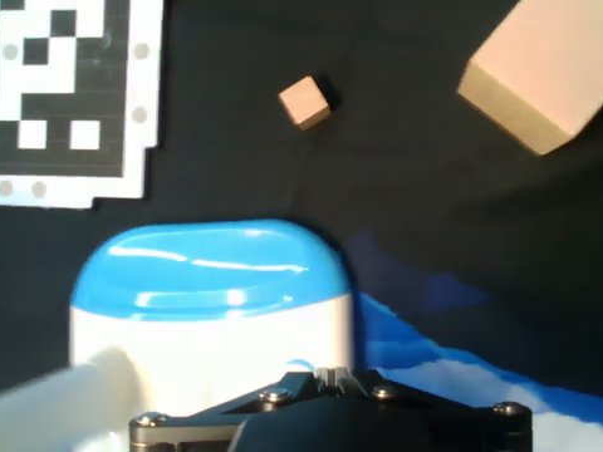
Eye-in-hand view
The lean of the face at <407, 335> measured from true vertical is 90 degrees.
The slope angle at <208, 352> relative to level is 3 degrees.
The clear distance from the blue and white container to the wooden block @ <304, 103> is 0.053 meters.
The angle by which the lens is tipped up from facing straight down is 11 degrees.
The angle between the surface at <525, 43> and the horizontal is 0 degrees.
